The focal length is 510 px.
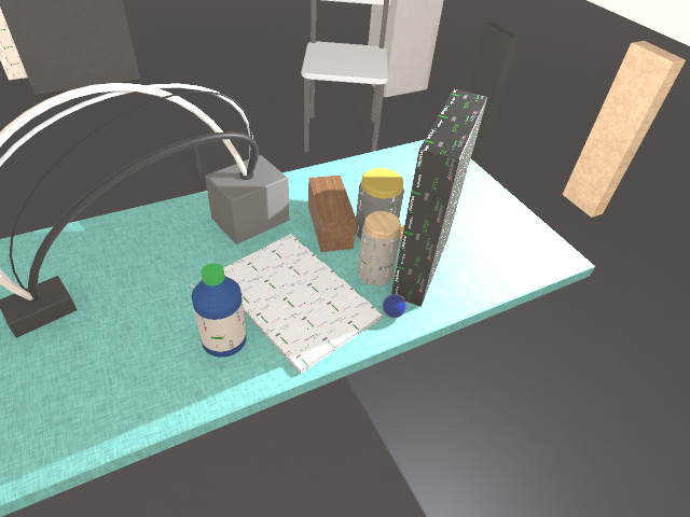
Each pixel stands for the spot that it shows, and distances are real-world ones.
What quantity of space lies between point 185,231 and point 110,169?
6.389 ft

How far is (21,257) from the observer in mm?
886

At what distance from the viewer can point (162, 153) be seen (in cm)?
75.2

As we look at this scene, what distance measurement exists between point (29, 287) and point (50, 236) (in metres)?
0.096

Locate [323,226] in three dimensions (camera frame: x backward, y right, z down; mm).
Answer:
(-900, -37, -56)

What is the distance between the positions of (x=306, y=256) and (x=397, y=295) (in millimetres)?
190

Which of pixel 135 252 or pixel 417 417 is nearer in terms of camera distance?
pixel 135 252

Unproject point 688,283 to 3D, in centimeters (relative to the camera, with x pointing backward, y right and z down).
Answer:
(-229.6, 155.1, 11.4)

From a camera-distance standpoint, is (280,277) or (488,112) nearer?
(280,277)

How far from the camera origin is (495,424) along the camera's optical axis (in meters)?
1.742

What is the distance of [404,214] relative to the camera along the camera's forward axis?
103.7 cm

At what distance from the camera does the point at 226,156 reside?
2566mm

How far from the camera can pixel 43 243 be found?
729 millimetres

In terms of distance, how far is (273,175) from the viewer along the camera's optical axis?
929 mm

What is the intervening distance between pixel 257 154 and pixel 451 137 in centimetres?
35.4

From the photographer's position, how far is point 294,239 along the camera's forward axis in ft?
3.114

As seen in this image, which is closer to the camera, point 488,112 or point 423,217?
point 423,217
